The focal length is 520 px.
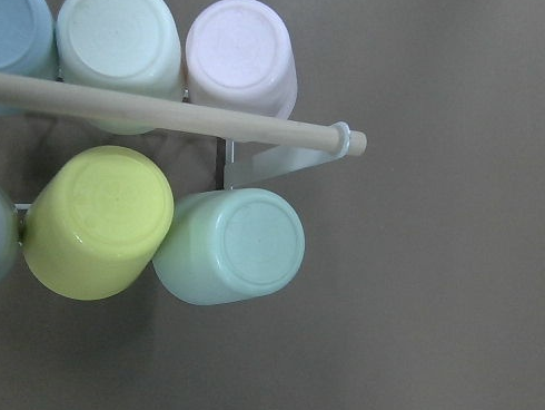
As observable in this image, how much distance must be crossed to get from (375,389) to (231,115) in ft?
1.137

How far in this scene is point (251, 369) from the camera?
0.437 m

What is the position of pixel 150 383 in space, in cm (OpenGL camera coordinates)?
(-9.5, -14.0, -39.6)

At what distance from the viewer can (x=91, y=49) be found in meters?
0.246

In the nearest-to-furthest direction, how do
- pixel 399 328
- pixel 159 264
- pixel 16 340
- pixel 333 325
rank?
1. pixel 159 264
2. pixel 16 340
3. pixel 333 325
4. pixel 399 328

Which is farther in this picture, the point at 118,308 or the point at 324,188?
the point at 324,188

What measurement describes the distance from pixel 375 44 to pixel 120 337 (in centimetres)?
36.3

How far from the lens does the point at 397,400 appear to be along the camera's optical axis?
0.506 metres

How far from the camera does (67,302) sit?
1.220 feet

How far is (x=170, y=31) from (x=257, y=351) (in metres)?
0.282

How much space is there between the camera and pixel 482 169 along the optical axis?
577 millimetres

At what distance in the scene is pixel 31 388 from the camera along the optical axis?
0.356m

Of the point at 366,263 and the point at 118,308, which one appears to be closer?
the point at 118,308

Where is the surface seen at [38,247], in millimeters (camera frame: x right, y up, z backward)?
(-119, -22, -257)

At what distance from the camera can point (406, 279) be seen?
0.520 metres

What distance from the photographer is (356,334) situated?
0.489m

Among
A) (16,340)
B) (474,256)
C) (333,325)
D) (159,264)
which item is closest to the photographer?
(159,264)

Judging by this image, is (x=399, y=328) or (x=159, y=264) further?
(x=399, y=328)

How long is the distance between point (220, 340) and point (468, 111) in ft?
1.187

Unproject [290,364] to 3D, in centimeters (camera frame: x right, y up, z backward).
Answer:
(1.6, -14.1, -45.5)

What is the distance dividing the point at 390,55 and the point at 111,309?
36.1cm

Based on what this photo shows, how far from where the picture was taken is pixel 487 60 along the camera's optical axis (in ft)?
1.939

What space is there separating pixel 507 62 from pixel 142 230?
52.0cm
